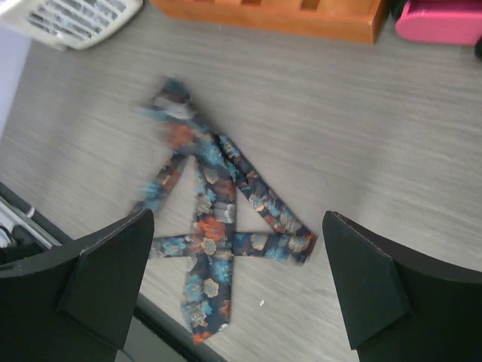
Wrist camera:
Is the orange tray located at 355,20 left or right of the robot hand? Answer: From what I can see, right.
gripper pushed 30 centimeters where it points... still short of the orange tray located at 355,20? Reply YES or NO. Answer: NO
